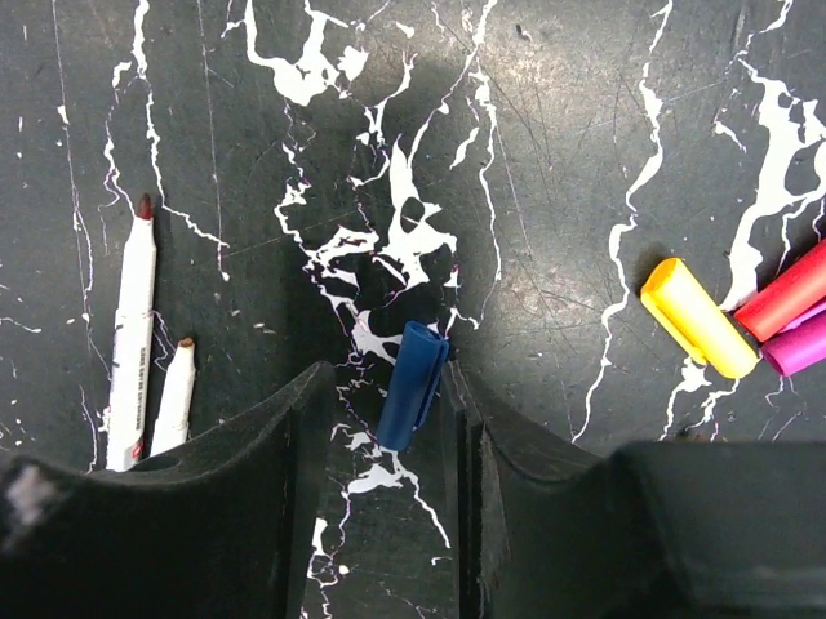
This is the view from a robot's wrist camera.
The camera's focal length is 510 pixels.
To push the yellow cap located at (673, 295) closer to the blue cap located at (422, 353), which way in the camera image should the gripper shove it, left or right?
left

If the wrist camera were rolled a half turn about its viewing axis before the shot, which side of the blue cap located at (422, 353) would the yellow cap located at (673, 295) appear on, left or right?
left

